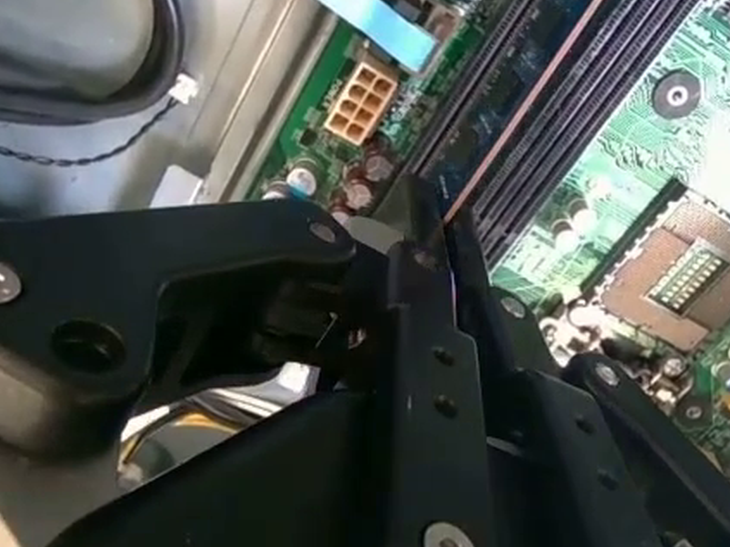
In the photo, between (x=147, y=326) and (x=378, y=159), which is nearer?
(x=147, y=326)

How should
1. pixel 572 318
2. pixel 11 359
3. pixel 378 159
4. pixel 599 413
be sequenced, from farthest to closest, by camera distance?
pixel 572 318 → pixel 378 159 → pixel 599 413 → pixel 11 359

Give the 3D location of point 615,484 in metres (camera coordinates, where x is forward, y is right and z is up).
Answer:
(0.082, 0.030, -0.025)

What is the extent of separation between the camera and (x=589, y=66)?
0.15 metres

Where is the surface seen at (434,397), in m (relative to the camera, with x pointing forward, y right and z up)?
(0.083, 0.008, -0.015)

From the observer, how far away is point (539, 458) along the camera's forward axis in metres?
0.09

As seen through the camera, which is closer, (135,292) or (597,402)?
(135,292)

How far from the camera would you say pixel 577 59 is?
0.15m

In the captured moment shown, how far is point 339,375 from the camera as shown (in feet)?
0.36

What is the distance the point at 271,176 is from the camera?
179mm

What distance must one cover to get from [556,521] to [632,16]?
0.390 ft

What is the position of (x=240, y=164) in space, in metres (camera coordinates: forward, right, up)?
(0.189, -0.034, 0.030)

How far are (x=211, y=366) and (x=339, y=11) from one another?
8.2cm

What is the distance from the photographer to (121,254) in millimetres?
84

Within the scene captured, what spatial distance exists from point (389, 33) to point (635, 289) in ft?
0.34

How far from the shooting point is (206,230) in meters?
0.09

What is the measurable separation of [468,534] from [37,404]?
0.04 metres

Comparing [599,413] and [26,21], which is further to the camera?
[26,21]

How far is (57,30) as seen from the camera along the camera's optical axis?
0.18 meters

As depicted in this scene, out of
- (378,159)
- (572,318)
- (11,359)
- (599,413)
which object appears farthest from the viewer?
(572,318)

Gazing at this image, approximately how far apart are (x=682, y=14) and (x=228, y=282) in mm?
122

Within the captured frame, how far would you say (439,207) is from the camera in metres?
0.15

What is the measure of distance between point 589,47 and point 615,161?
3.3 centimetres
